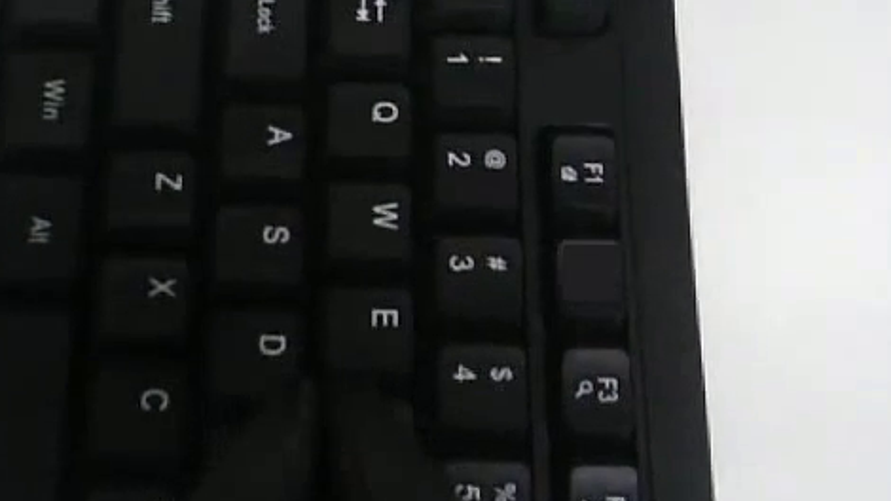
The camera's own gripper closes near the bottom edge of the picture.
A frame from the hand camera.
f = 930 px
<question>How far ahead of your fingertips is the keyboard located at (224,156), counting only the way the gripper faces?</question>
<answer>5.8 centimetres</answer>
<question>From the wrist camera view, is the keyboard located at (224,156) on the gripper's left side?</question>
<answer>Yes</answer>
